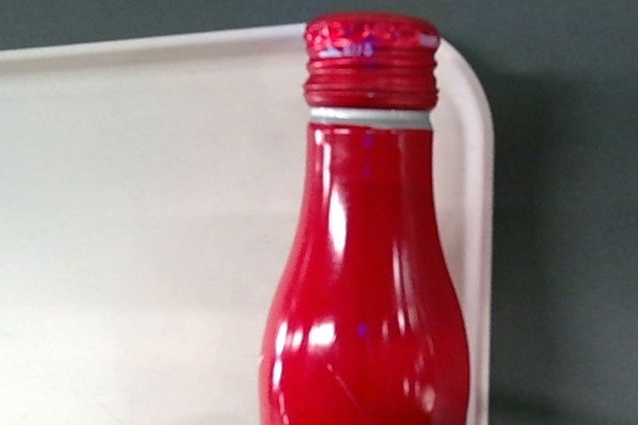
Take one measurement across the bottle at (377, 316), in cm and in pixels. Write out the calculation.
Actual size ~ 4.1 cm
Edges: (269, 316), (461, 316)
Size in pixels = 461 - 269 = 192 px
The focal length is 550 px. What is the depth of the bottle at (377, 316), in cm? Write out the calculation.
Distance = focal length * actual size / size in pixels = 550 * 4.1 / 192 = 11.7 cm
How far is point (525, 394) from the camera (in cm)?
17.2
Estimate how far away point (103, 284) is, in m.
0.20
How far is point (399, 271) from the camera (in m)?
0.11
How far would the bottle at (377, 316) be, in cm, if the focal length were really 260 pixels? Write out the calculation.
Distance = focal length * actual size / size in pixels = 260 * 4.1 / 192 = 5.6 cm
